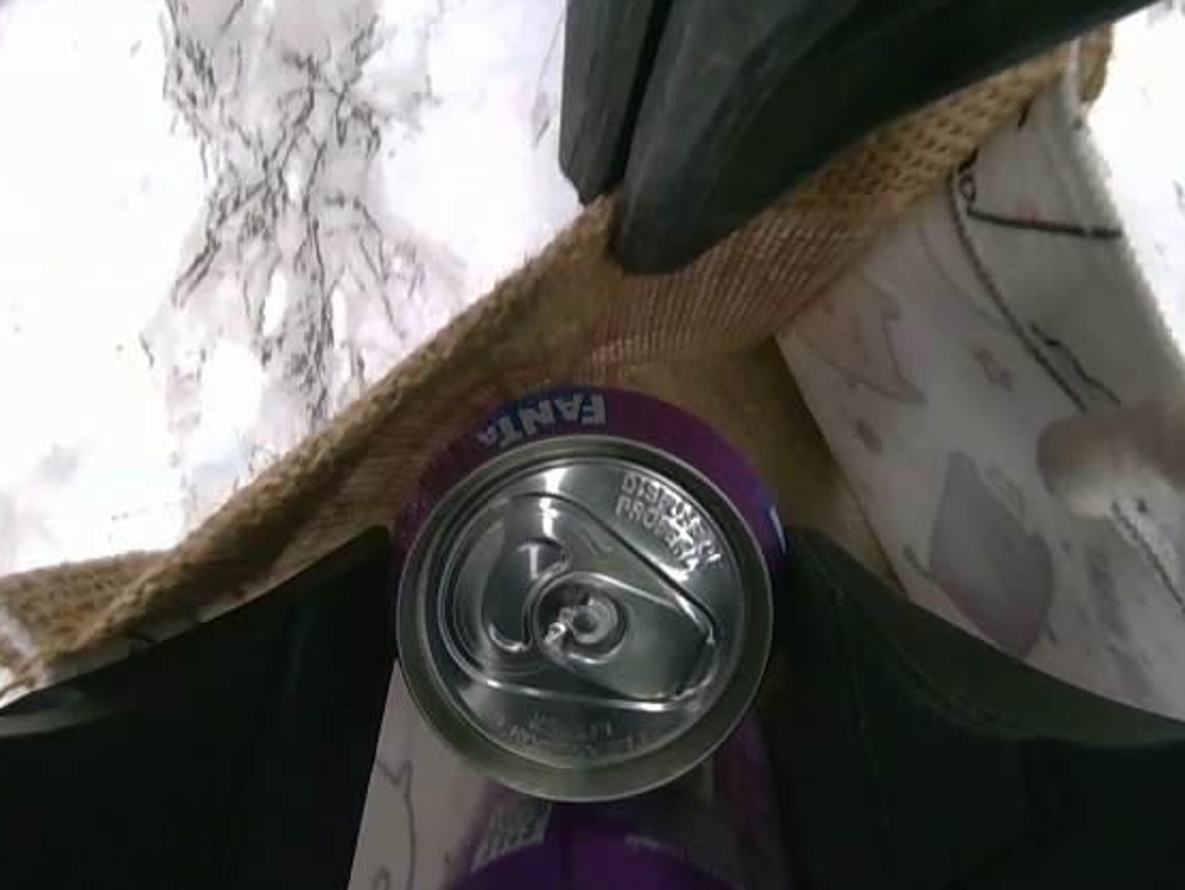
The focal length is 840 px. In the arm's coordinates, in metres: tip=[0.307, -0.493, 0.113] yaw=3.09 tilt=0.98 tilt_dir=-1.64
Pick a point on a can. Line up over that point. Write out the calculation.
Can: at (589, 542)
Going straight down, the gripper lands at: (592, 549)
Gap right in the picture ≈ 0.000 m
Gap up in the picture ≈ 0.001 m
Picture right, in the arm's axes = (cos(yaw), sin(yaw)) = (cos(3.09), sin(3.09)) = (-0.999, 0.052)
Picture up, in the arm's axes = (-sin(yaw), cos(yaw)) = (-0.052, -0.999)
Move = gap right × picture right + gap up × picture up = 0.000 × (-0.999, 0.052) + 0.001 × (-0.052, -0.999) = (0.000, -0.001) m
New position = tip + move = (0.307, -0.493) + (0.000, -0.001) = (0.307, -0.494) m
Length of the move = √(0.000² + (-0.001)²) = 0.001 m
Lined up already (within 0.02 m)? 0.001 < 0.02, so yes
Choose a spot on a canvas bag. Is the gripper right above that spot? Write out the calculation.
Canvas bag: at (726, 364)
Going straight down, the gripper lands at: (592, 549)
Gap right in the picture ≈ 0.036 m
Gap up in the picture ≈ 0.048 m
Picture right, in the arm's axes = (cos(yaw), sin(yaw)) = (cos(3.09), sin(3.09)) = (-0.999, 0.052)
Picture up, in the arm's axes = (-sin(yaw), cos(yaw)) = (-0.052, -0.999)
Move = gap right × picture right + gap up × picture up = 0.036 × (-0.999, 0.052) + 0.048 × (-0.052, -0.999) = (-0.038, -0.046) m
New position = tip + move = (0.307, -0.493) + (-0.038, -0.046) = (0.269, -0.539) m
Length of the move = √((-0.038)² + (-0.046)²) = 0.060 m
Lined up (within 0.02 m)? 0.060 ≥ 0.02, so no
